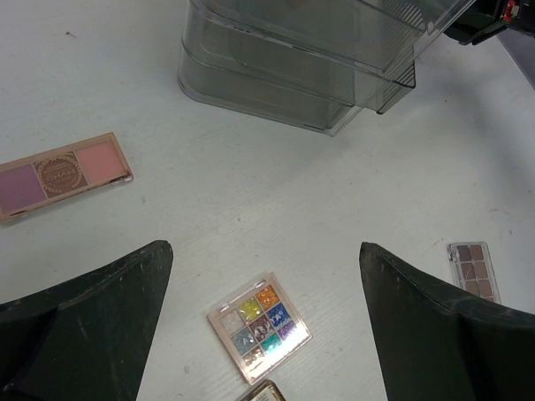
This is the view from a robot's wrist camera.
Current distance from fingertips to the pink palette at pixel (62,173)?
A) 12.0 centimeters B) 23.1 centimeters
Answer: B) 23.1 centimeters
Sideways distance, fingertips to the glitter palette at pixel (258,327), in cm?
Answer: left 1.1 centimeters
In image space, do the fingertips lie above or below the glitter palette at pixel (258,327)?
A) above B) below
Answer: A) above
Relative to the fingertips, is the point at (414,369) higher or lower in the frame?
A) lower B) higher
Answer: A) lower
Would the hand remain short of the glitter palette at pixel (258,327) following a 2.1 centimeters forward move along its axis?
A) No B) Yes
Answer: B) Yes
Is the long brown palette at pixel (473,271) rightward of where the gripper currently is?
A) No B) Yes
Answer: B) Yes
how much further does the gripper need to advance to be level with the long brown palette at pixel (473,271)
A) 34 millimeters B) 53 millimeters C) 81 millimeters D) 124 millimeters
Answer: D) 124 millimeters
